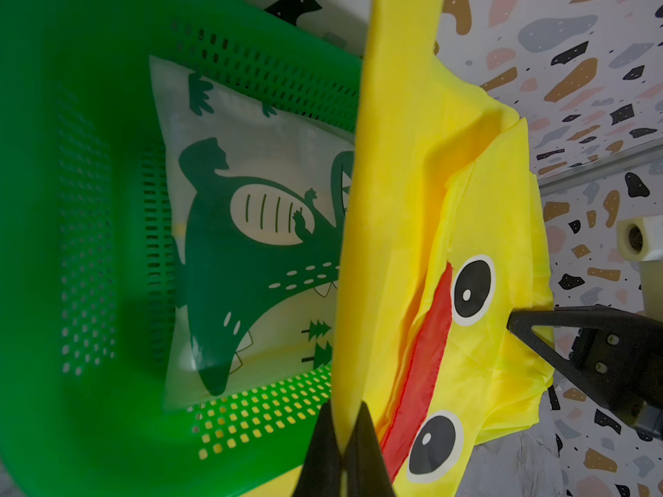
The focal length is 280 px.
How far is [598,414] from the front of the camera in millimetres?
522

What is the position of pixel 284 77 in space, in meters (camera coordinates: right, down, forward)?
(-0.035, -0.121, 0.216)

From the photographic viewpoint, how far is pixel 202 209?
17.9 cm

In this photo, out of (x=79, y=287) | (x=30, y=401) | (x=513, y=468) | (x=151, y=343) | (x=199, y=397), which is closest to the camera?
(x=30, y=401)

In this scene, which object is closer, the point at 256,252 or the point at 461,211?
the point at 461,211

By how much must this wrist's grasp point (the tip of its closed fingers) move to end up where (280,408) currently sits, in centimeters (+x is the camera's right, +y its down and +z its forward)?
(-3.8, 4.7, 9.1)

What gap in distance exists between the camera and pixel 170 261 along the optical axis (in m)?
0.216

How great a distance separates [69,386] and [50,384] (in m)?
0.011

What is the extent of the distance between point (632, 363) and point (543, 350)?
0.047 metres

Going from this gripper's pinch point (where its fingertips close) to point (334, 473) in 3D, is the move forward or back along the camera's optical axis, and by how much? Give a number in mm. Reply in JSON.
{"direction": "back", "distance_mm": 30}

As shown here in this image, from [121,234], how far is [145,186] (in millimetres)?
38

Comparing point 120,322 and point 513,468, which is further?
point 513,468

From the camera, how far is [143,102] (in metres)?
0.199

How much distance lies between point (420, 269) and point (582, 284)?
63.1 centimetres

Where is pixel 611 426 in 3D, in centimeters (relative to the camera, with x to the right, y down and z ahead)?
(54.5, 32.3, 50.6)

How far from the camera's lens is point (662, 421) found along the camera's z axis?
153mm

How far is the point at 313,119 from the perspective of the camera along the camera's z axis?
9.76 inches

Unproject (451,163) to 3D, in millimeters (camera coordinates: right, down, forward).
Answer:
(64, -42, 145)

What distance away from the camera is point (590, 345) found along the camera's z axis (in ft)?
0.640

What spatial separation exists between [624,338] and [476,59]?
24.6cm

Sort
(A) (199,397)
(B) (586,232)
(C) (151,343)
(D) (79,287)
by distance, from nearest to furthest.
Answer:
(D) (79,287), (A) (199,397), (C) (151,343), (B) (586,232)

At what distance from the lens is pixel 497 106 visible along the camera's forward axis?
162 millimetres

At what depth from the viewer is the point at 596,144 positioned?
456 mm

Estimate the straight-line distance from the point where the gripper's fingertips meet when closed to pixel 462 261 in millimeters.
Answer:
110

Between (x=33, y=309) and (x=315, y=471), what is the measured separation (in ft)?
0.417

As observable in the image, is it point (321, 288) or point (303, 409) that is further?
point (321, 288)

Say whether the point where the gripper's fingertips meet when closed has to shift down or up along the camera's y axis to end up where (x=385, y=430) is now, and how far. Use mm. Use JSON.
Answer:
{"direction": "down", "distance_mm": 29}
